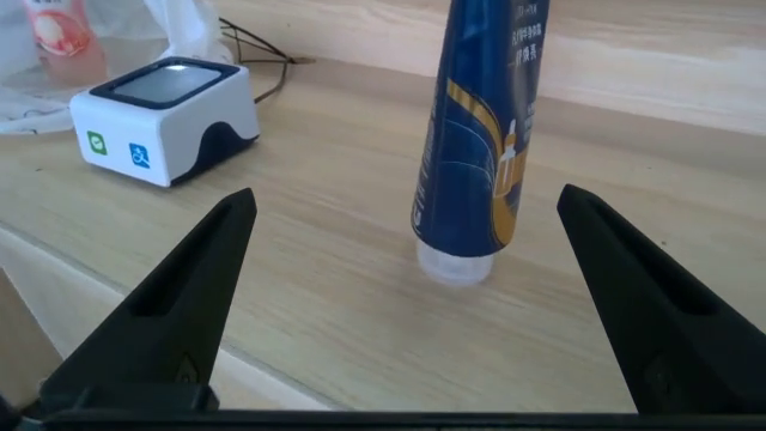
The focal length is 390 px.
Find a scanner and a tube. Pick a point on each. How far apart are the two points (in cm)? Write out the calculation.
Scanner: pixel (162, 117), depth ≈ 28.4 cm
Tube: pixel (480, 143), depth ≈ 16.9 cm
Offset in the image plane ≈ 20.7 cm
Depth offset = 28.4 − 16.9 = 11.5 cm
Straight-line distance = √(offset in the image plane² + depth offset²) = √(20.7² + 11.5²) = 23.7 cm
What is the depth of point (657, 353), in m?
0.077
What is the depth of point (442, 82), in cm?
16.4
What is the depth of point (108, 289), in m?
0.225
